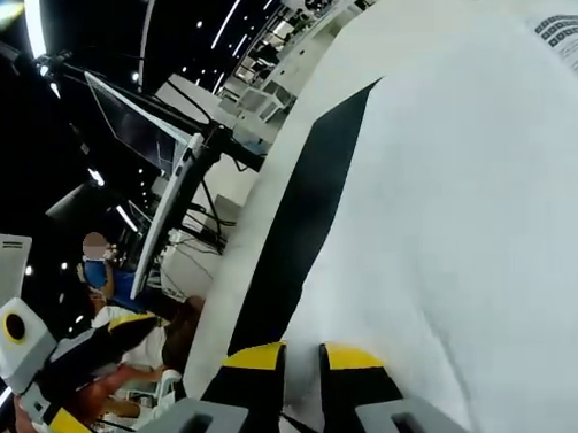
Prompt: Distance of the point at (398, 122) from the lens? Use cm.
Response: Around 16.2 cm.

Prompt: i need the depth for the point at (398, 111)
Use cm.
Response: Somewhere near 16.8 cm.

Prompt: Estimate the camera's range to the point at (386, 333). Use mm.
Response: The depth is 90 mm.

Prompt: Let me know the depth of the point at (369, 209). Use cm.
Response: Roughly 14.5 cm.

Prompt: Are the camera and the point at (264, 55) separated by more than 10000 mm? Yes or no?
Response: no

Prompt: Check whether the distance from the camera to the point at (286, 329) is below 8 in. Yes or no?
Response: yes

